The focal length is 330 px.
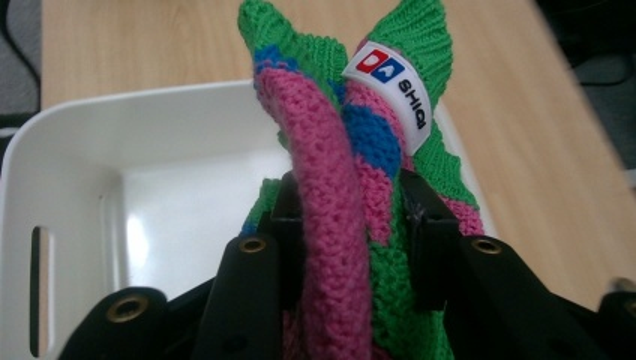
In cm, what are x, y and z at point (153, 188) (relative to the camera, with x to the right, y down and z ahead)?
(-13.5, 0.7, 26.8)

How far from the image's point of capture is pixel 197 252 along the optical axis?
0.260 meters

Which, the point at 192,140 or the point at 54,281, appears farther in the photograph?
the point at 192,140

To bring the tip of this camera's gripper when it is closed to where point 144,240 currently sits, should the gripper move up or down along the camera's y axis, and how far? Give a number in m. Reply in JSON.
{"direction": "down", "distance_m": 0.041}

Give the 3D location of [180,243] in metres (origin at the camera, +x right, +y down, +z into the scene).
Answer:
(-0.109, 0.051, 0.259)

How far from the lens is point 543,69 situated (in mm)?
418

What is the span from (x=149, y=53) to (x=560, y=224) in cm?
45.2

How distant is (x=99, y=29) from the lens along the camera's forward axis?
30.6 centimetres

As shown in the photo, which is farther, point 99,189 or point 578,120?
point 578,120

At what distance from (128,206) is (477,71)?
1.315ft

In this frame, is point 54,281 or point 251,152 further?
point 251,152

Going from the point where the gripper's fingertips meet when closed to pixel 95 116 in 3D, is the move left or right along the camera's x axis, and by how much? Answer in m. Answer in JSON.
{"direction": "left", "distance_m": 0.147}

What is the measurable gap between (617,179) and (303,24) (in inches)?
16.14

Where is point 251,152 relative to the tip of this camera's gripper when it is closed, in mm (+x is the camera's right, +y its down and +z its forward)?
(-68, -31, 181)

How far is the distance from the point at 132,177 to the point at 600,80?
1.787 metres

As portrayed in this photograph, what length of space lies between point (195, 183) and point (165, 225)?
0.041m

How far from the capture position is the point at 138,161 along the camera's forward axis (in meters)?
0.261

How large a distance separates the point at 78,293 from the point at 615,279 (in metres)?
0.482

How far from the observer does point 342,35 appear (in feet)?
1.239

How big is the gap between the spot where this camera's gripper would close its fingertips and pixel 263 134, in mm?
179

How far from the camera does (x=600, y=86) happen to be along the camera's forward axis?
135.6 centimetres

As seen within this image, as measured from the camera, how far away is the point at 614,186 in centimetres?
37.7

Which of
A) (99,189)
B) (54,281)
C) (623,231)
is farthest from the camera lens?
(623,231)

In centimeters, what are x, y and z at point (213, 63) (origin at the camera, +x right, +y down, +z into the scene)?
(-10.2, -11.4, 32.0)

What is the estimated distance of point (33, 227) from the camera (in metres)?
0.181

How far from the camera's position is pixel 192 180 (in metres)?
0.277

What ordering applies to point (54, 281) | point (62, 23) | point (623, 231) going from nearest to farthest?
point (54, 281) → point (62, 23) → point (623, 231)
